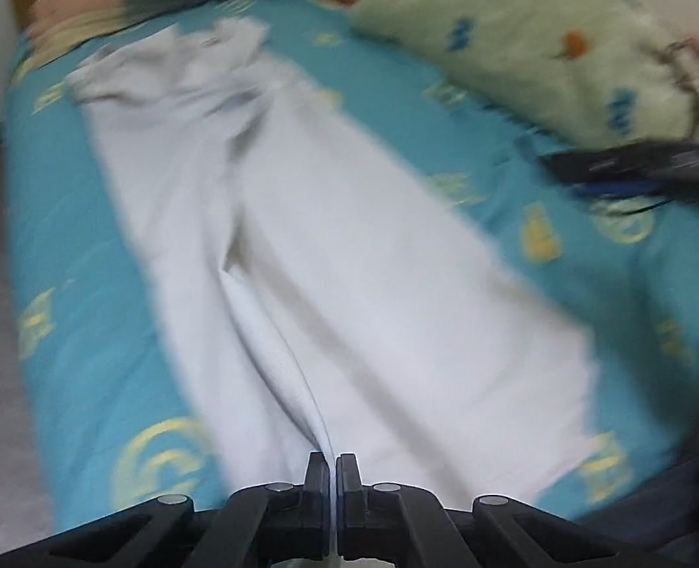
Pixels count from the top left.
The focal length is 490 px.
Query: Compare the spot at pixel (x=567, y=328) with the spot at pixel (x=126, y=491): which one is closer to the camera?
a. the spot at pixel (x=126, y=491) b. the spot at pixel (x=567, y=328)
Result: a
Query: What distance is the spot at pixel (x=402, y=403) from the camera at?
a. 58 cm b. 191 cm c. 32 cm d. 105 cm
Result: c
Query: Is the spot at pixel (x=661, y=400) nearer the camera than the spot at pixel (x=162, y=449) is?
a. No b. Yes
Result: a
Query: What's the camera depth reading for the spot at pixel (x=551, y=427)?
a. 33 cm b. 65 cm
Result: a
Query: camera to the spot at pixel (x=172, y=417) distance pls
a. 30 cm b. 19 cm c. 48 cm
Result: a
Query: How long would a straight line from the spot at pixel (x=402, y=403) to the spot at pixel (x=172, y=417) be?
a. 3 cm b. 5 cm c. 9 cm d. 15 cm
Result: d
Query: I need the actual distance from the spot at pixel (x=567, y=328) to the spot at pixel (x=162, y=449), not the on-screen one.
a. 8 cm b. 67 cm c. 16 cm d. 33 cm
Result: d
